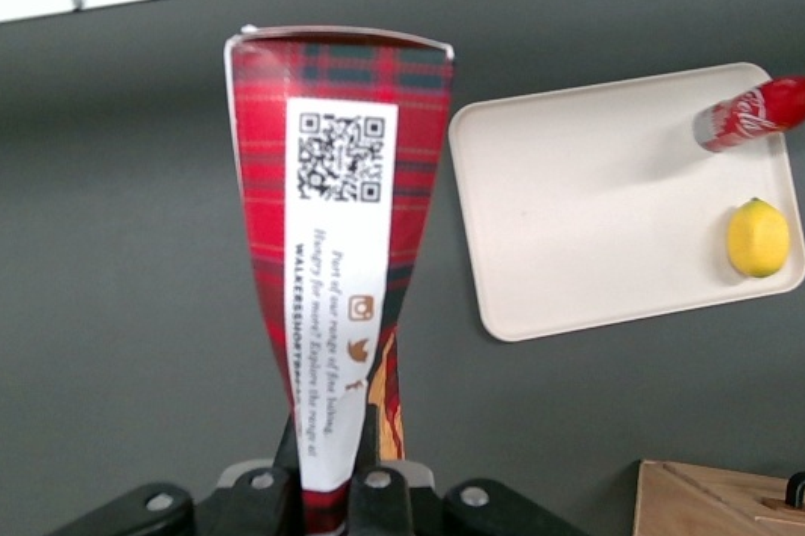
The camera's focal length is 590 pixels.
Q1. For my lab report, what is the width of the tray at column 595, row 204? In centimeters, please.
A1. 26.6 cm.

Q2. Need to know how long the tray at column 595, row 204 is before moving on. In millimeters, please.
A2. 379 mm.

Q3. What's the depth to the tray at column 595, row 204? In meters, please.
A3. 0.654 m.

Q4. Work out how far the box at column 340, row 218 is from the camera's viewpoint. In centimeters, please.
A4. 10.2 cm.

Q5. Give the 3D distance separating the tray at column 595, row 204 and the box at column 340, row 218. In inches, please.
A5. 24.0 in.

